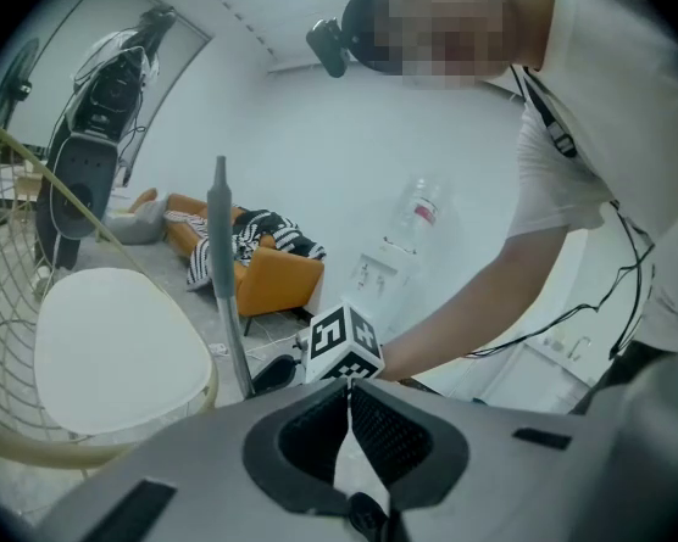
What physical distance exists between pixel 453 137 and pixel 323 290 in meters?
1.657

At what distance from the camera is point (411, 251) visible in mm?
1057

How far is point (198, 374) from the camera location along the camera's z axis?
22.8 cm

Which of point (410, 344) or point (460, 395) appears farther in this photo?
point (460, 395)

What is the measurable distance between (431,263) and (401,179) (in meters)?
0.681

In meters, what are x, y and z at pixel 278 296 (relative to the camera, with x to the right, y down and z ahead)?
(-0.391, 0.162, 1.158)

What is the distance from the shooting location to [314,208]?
1.572 m

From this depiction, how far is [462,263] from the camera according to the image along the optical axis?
113.7cm

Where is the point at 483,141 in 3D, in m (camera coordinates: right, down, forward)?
(1.119, -1.055, 1.069)

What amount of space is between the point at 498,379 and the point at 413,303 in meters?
0.849

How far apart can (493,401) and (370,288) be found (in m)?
1.205

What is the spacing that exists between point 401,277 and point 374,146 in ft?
3.828

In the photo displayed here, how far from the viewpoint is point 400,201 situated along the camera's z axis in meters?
1.027

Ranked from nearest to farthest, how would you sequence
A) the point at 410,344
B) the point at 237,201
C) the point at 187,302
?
the point at 410,344 < the point at 187,302 < the point at 237,201

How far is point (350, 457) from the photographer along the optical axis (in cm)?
63.9

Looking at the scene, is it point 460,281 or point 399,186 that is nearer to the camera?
point 460,281

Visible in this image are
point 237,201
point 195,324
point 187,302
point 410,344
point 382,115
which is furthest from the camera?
point 237,201

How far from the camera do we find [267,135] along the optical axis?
183.5 centimetres

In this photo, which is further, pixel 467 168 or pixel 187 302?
pixel 467 168

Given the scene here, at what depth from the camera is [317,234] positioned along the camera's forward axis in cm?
155.4

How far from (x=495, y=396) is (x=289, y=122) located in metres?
3.116

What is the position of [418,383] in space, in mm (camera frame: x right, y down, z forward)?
(615, 866, 1204)

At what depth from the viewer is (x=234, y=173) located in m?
1.993
